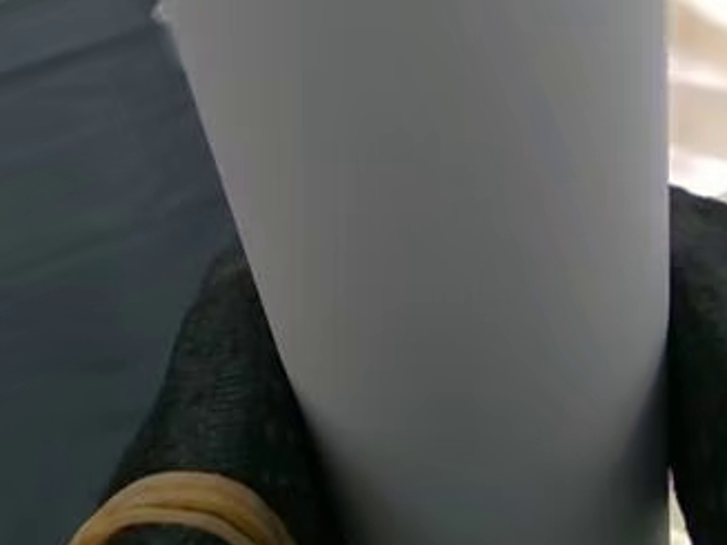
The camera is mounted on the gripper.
Tell me how far into the scene point (499, 483) sits, measured from the camera.
Answer:
0.070 m
Tell me how far into the scene point (521, 441) sits, measured from the camera.
Answer:
0.068 m
Tell me how far into the scene point (603, 92) sits, measured from the camera.
Answer:
0.059 m
Tell me how far into the scene point (158, 134) sits, measured from the camera.
Answer:
0.486 m
Tell me how far into the scene point (583, 526) sits, measured from the camera.
Answer:
0.076 m
Tell me how far into the scene point (596, 523) sits, measured from the camera.
Answer:
0.077 m
How long would a straight line from point (499, 483) to point (521, 441) be?
Answer:
0.004 m
